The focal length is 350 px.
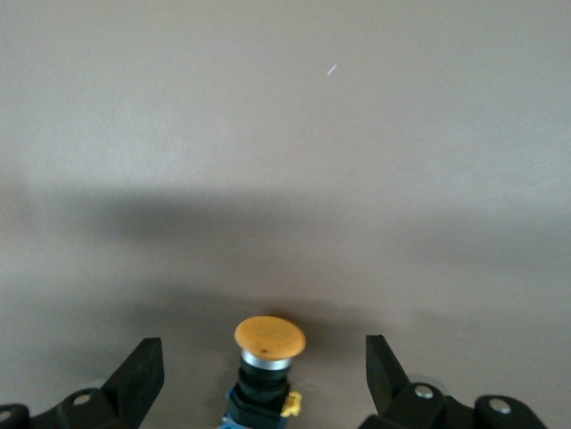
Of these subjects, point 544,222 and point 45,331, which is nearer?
point 544,222

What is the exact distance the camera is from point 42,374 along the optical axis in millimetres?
253

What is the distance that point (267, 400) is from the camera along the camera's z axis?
0.191 m

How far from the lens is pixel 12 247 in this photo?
0.250 m

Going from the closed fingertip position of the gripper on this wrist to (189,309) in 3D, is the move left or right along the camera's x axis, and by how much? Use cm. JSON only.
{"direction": "left", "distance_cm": 5.4}

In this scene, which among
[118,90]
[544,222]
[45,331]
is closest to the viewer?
[544,222]

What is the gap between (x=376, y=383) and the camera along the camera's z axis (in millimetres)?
130

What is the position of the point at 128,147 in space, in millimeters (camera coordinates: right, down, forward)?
(-106, -46, 230)

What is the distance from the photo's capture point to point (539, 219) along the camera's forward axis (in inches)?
7.36

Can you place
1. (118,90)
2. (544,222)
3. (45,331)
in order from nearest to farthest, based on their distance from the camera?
(544,222)
(118,90)
(45,331)

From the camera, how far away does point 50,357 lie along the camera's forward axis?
250 millimetres

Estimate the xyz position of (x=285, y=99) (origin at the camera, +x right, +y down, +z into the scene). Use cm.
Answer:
(-0.1, -7.0, 20.8)

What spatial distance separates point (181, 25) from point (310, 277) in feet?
0.585

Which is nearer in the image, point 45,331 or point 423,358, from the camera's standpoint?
point 423,358

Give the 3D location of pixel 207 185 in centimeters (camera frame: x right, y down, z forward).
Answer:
(-5.1, -2.0, 22.2)

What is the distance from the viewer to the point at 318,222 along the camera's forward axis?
210 millimetres

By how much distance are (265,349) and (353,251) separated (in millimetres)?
75

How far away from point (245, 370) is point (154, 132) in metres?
0.158

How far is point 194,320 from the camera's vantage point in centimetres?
22.7

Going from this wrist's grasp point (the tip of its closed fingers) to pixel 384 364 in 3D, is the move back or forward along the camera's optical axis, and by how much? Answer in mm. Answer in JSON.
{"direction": "back", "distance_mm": 41}

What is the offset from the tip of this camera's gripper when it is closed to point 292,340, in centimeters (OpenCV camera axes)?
(1.3, 1.0, 3.0)

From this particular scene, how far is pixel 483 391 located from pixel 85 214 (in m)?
0.276

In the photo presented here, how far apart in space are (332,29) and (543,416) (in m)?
0.249

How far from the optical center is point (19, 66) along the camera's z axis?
23.9 centimetres

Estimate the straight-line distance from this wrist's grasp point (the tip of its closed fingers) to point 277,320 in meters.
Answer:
0.045

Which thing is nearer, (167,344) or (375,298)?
(375,298)

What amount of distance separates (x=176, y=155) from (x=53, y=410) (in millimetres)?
157
